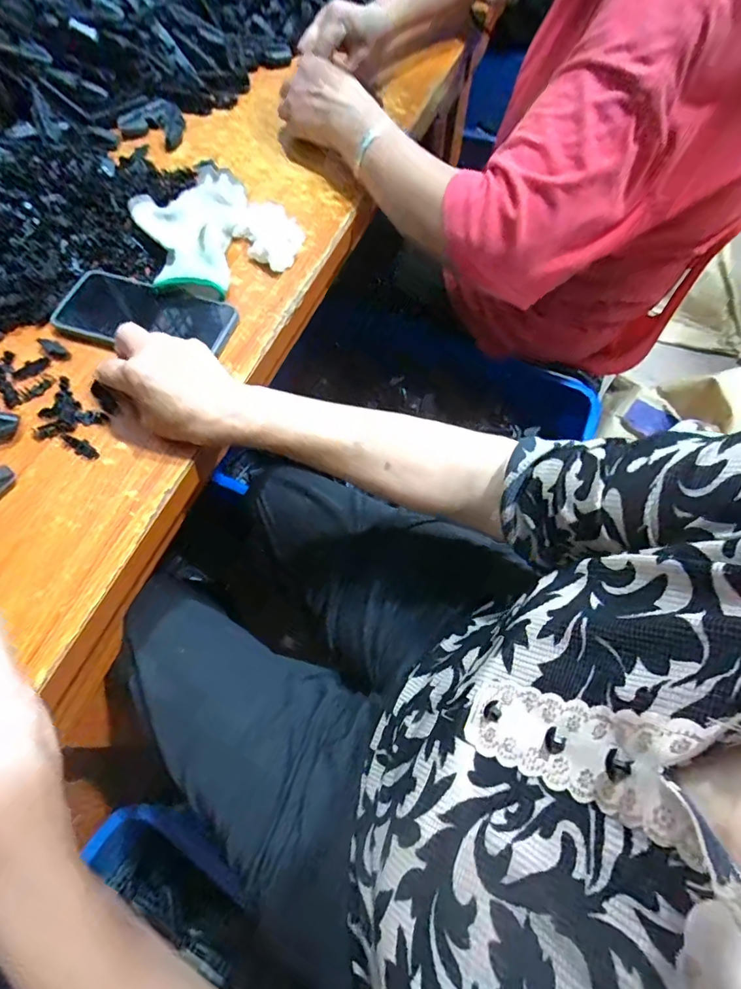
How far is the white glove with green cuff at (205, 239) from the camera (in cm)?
51.9
